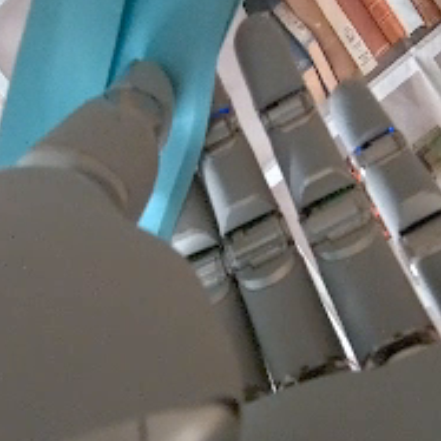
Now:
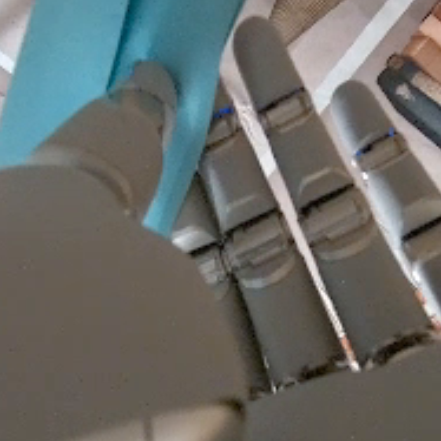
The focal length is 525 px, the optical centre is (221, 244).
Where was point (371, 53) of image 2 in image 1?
out of view
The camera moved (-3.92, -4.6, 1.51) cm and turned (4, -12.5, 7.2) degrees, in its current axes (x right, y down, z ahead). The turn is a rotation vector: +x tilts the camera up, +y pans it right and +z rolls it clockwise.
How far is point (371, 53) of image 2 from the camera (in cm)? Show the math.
In image 1: out of view, so can't triangulate
Depth ≈ 49.3 cm
